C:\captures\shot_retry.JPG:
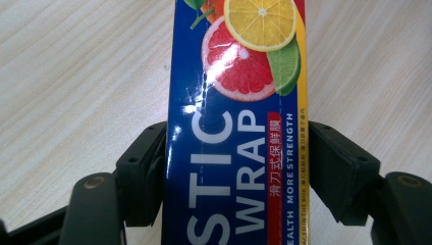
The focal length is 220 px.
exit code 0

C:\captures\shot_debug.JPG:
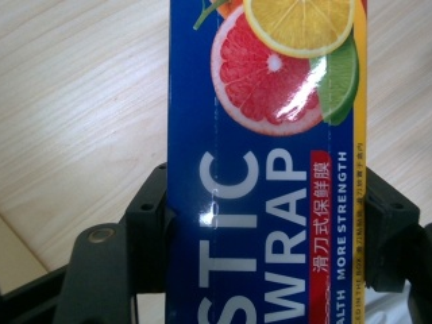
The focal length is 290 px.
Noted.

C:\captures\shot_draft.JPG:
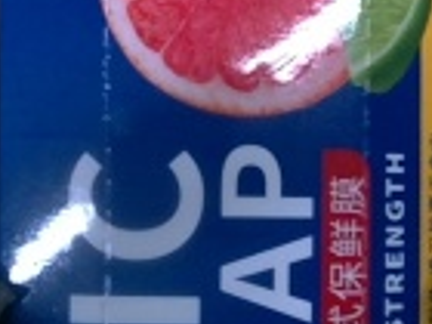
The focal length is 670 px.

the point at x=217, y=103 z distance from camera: 79 mm
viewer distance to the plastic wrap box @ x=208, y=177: 79 mm
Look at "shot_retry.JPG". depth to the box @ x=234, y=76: 70 mm
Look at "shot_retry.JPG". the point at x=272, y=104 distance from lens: 70 mm
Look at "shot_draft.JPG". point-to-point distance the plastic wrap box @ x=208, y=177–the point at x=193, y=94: 10 mm
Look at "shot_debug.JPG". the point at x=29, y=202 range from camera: 240 mm
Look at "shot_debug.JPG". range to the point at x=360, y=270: 77 mm
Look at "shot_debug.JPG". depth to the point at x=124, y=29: 241 mm
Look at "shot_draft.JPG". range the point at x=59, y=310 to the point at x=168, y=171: 20 mm
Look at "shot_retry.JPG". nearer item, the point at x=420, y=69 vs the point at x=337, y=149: the point at x=337, y=149
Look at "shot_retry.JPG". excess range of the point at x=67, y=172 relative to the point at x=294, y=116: 48 mm
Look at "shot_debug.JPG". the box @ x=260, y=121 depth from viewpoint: 78 mm
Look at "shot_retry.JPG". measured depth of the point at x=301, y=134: 69 mm
